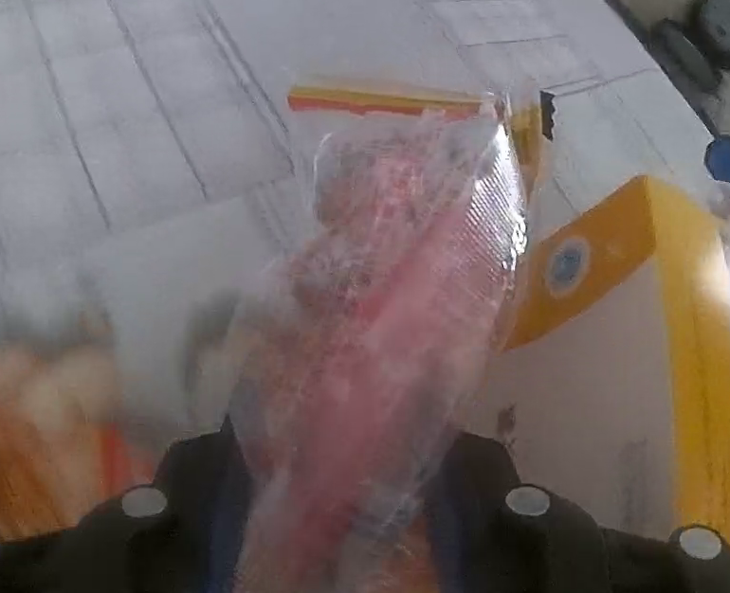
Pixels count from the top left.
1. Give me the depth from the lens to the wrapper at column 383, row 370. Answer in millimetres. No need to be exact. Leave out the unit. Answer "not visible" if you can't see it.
95
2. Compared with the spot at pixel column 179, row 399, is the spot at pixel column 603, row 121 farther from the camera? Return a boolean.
True
